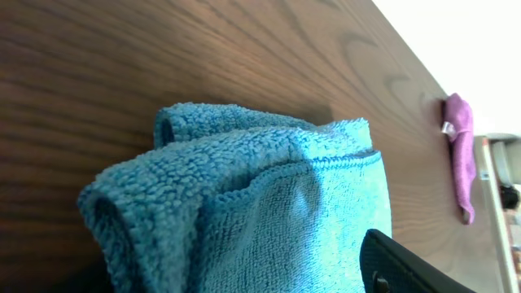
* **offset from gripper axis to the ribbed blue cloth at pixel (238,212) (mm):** left 6 and up 22
